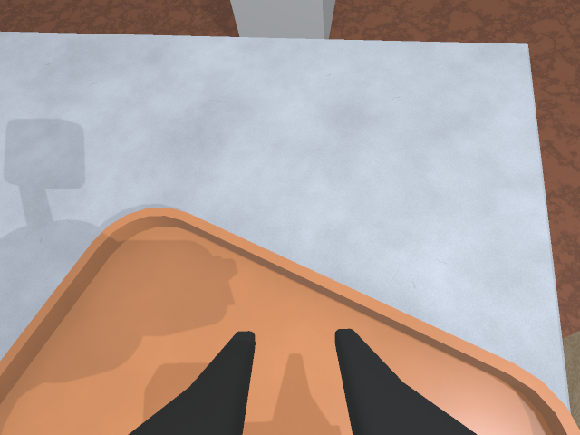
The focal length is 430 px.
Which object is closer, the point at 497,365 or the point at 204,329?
the point at 497,365

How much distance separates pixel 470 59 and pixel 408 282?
0.587 feet

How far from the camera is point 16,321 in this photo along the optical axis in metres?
0.257

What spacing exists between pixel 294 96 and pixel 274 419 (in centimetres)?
21.4

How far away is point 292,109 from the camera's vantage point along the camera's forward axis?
1.016 feet

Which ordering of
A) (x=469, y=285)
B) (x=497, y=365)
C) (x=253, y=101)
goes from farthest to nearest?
1. (x=253, y=101)
2. (x=469, y=285)
3. (x=497, y=365)

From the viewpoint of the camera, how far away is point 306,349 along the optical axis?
0.228 metres

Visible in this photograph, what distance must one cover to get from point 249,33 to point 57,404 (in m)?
1.465

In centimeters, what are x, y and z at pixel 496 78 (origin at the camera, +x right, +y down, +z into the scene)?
(14.4, -9.7, 30.2)

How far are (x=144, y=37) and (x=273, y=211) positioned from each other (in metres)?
0.207

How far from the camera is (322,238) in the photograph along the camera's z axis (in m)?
0.260

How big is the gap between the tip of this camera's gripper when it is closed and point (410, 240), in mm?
130

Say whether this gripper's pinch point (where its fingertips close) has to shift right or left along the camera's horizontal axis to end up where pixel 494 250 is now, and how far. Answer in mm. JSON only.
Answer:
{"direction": "right", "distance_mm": 114}

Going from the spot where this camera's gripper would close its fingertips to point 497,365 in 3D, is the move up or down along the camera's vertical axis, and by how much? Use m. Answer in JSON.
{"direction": "down", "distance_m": 0.028}

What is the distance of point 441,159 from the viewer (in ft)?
0.907

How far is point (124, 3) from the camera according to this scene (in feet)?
6.004

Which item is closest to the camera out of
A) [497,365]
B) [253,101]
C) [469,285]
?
[497,365]

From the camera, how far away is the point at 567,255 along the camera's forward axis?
44.30 inches

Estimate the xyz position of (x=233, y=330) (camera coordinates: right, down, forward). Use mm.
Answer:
(-31, 62, 237)

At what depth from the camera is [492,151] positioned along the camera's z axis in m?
0.275

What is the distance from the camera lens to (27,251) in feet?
0.914

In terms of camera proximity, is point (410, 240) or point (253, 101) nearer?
point (410, 240)

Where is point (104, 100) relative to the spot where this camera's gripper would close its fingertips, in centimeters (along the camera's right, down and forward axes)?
(-14.5, -13.2, 18.8)

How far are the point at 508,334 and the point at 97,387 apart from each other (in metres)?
0.218

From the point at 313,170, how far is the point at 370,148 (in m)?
0.041

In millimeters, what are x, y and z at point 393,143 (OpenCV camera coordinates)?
(69, -49, 286)
